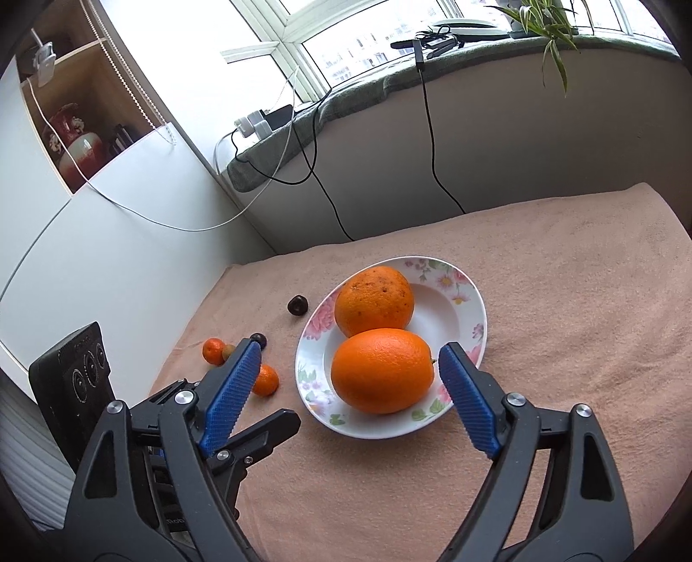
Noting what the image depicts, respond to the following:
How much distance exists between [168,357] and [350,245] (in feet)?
1.428

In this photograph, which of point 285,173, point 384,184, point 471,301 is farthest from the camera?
point 285,173

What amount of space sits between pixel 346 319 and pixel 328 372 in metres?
0.060

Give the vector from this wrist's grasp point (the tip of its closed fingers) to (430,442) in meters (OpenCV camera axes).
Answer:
(0.060, 0.088, 0.031)

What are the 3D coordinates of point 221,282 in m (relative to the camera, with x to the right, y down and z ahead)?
(-0.291, 0.022, 0.566)

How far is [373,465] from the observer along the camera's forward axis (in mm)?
166

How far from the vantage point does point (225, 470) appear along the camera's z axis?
0.093 m

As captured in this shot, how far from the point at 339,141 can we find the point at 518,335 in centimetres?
40.9

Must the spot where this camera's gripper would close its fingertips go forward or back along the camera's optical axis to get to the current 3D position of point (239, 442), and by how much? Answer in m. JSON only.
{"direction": "back", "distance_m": 0.019}

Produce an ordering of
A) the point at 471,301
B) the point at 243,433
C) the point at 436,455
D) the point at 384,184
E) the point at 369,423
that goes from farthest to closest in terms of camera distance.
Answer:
the point at 384,184 → the point at 471,301 → the point at 369,423 → the point at 436,455 → the point at 243,433

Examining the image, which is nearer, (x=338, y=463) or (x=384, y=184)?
(x=338, y=463)

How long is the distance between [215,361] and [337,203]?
0.375 m

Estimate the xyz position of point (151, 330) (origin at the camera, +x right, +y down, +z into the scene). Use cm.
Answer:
(-39.5, 11.5, 42.1)

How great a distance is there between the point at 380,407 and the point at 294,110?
2.013ft

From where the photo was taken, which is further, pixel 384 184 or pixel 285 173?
pixel 285 173

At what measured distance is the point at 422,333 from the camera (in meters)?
0.232

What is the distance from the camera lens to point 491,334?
0.197 metres

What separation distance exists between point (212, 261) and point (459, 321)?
0.557 m

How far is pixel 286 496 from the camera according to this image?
0.561 ft

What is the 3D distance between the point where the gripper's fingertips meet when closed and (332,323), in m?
0.150

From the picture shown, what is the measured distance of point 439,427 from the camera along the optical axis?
16.5 cm

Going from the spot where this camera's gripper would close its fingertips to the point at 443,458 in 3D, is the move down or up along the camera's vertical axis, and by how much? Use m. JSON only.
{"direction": "down", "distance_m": 0.095}

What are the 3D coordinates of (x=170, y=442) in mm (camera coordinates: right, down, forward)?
(-46, 44, 47)

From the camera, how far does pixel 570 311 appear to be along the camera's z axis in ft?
0.539

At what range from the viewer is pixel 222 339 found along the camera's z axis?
406mm

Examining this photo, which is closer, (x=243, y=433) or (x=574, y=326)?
(x=243, y=433)

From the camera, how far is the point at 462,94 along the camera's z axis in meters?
0.309
